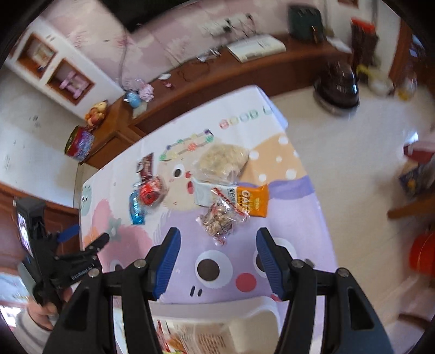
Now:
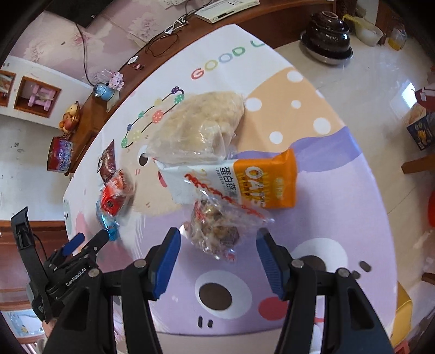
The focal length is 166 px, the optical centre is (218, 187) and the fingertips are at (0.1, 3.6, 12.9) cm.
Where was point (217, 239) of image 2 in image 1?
[219, 225]
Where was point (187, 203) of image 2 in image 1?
[205, 205]
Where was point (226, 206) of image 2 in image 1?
[230, 208]
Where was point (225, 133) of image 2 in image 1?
[235, 171]
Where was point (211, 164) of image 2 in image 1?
[224, 185]
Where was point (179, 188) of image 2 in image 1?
[202, 196]
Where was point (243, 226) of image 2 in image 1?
[235, 221]
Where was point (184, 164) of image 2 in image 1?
[209, 182]
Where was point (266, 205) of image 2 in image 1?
[249, 212]
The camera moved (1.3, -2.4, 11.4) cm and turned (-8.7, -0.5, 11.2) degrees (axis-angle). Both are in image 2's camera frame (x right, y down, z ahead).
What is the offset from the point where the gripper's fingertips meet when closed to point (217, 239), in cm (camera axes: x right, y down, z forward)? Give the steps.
Same point in image 1: (219, 225)
Lens distortion: small
With the camera's turn undone = (219, 225) rotated by (8.7, 0.5, -11.2) degrees = (225, 198)
Shift in y = 198 − 239 = -41 px
Pixels from centre = 198 − 187 = 11 px
Depth = (focal length × move down − pixels from centre × move ahead) / shift = (166 × (-2.4) − 11 × 11.4) / (-41) = (-398.4 − 125.4) / (-41) = -523.8 / (-41) = 12.8 cm
Right of the camera = (x − centre x) × depth / focal length = (217 − 218) × 12.8 / 166 = -0.1 cm
Down from the camera = (y − centre y) × depth / focal length = (239 − 187) × 12.8 / 166 = 4.0 cm
Offset = (right, down, depth) − fingertips = (-0.1, 4.0, 12.8) − (0.1, 3.6, 12.9) = (-0.2, 0.4, -0.1) cm
Between the fingers? yes
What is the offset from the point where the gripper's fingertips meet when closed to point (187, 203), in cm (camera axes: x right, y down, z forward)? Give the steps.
Same point in image 1: (205, 205)
Lens distortion: small
With the camera's turn undone = (205, 205) rotated by (8.7, 0.5, -11.2) degrees = (208, 182)
Shift in x = 208 − 187 = 21 px
Pixels from centre = 208 − 218 = -10 px
Depth = (focal length × move right − pixels from centre × move ahead) / shift = (166 × 1.3 − (-10) × 11.4) / 21 = (215.8 − (-114)) / 21 = 329.8 / 21 = 15.7 cm
Right of the camera = (x − centre x) × depth / focal length = (187 − 218) × 15.7 / 166 = -2.9 cm
Down from the camera = (y − centre y) × depth / focal length = (203 − 187) × 15.7 / 166 = 1.5 cm
Offset = (right, down, depth) − fingertips = (-2.9, 1.5, 15.7) − (0.1, 3.6, 12.9) = (-3.0, -2.1, 2.8) cm
Between the fingers? no
